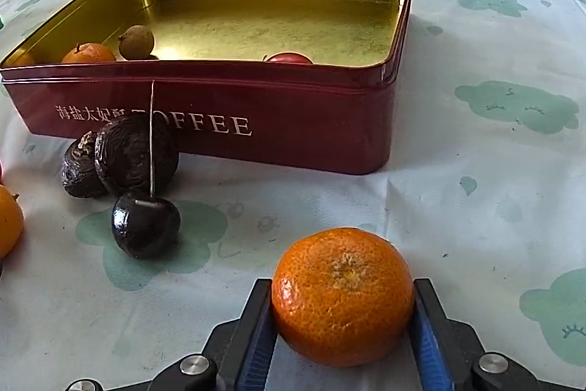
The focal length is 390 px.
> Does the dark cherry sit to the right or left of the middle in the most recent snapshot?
Left
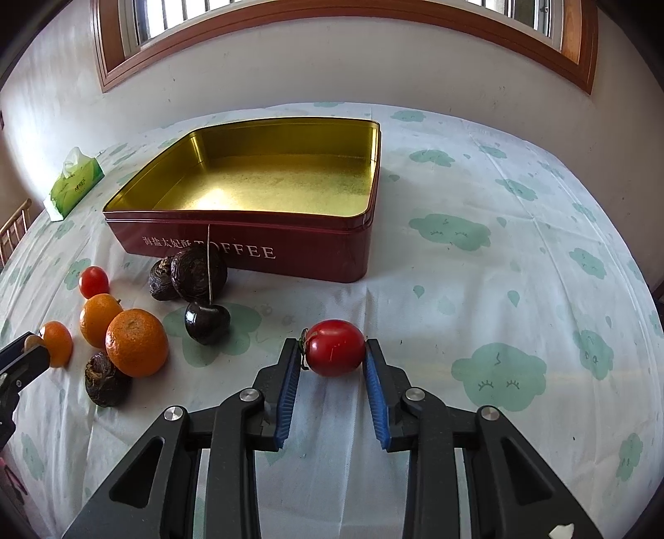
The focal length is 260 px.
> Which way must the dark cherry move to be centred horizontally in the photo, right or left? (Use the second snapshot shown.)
Right
